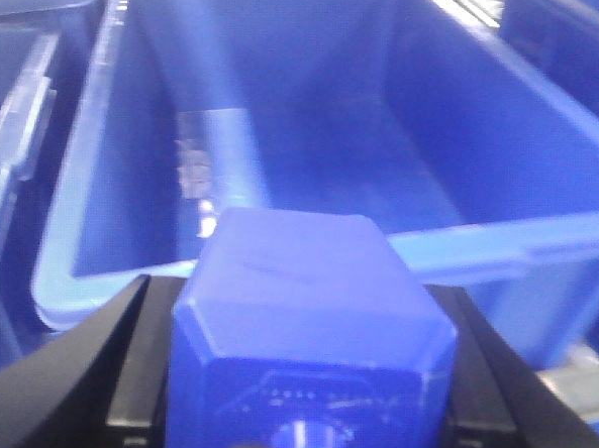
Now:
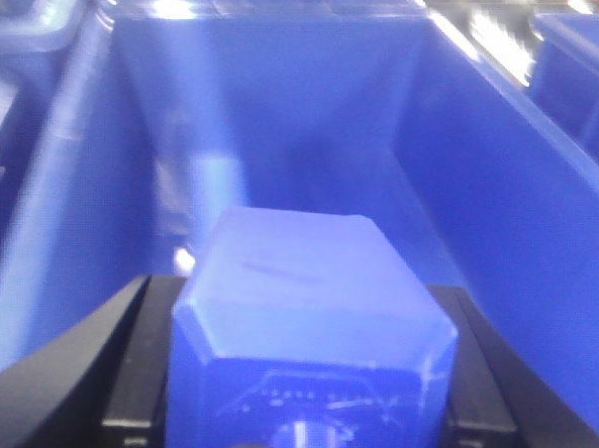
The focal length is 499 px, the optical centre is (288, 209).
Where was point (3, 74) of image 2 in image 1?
[44, 26]
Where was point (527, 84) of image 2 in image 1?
[498, 25]
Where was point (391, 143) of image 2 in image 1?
[380, 90]
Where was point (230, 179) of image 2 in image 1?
[238, 124]
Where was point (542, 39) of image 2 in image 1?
out of view
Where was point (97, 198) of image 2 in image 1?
[128, 116]
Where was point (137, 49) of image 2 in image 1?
[153, 12]
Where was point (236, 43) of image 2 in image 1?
[237, 2]
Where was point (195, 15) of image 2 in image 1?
out of view
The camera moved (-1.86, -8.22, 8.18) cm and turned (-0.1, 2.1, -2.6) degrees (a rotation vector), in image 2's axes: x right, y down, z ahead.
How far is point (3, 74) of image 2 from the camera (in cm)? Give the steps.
Match in image 1: (44, 26)
Lens distortion: small
With the camera's turn undone = (44, 26) rotated by (0.1, -2.1, 2.6) degrees = (30, 10)
Shift in y = 10 - 74 = -64 px
Pixels from centre = 10 - 209 = -199 px
Depth = (focal length × move down - pixels from centre × move ahead) / shift = (499 × (-8.22) - (-199) × 8.18) / (-64) = (-4101.78 - (-1627.82)) / (-64) = -2473.96 / (-64) = 38.7 cm
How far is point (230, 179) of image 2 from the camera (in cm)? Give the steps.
Match in image 1: (238, 124)
Lens distortion: small
With the camera's turn undone = (238, 124) rotated by (0.1, -2.1, 2.6) degrees = (223, 120)
Shift in y = 120 - 179 = -59 px
Pixels from centre = 120 - 209 = -89 px
Depth = (focal length × move down - pixels from centre × move ahead) / shift = (499 × (-8.22) - (-89) × 8.18) / (-59) = (-4101.78 - (-728.02)) / (-59) = -3373.76 / (-59) = 57.2 cm
